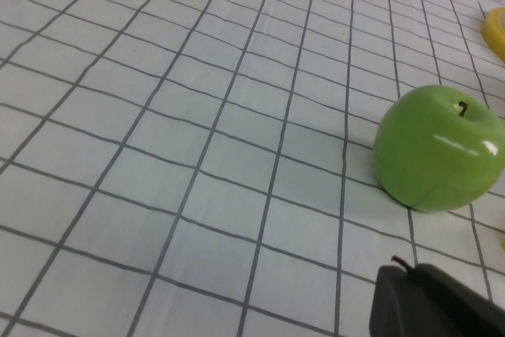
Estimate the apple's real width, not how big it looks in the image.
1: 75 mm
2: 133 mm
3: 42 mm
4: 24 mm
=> 1
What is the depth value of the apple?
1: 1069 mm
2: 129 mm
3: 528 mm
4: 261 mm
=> 4
